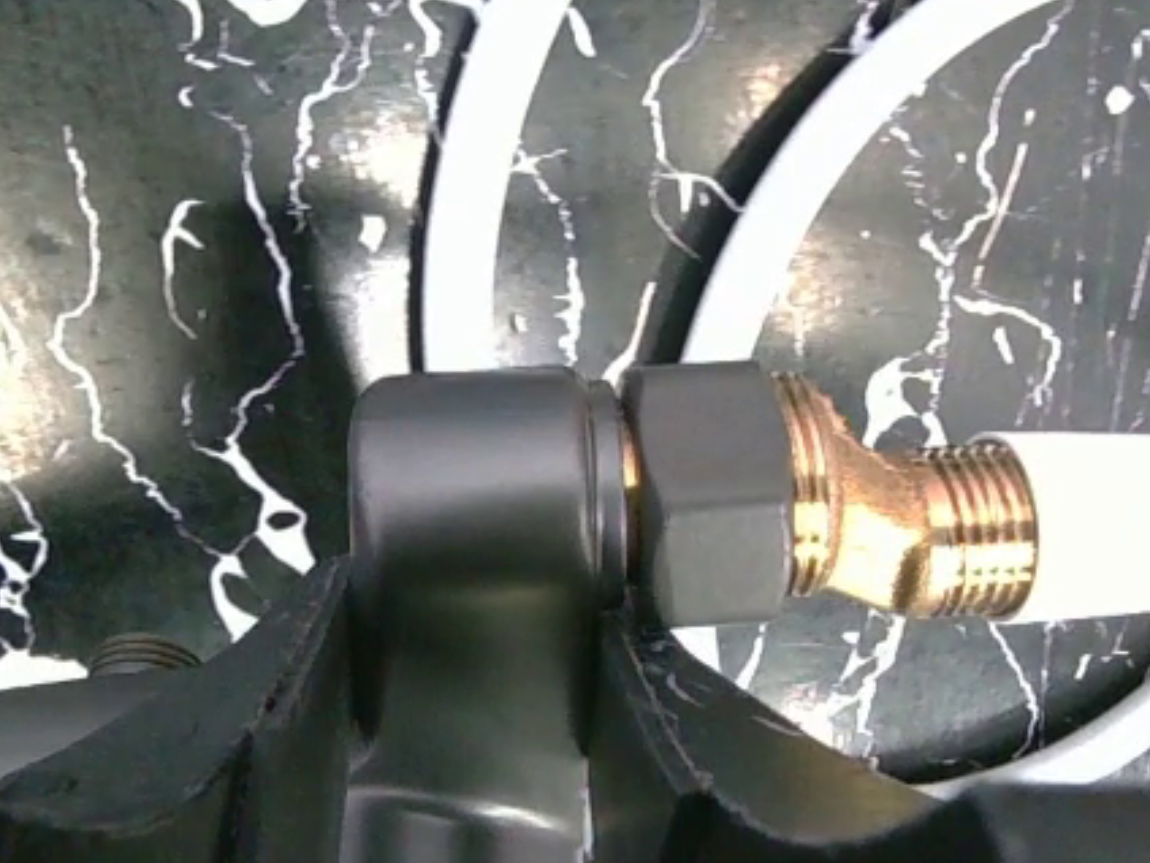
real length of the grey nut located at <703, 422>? Maybe 2.7 centimetres.
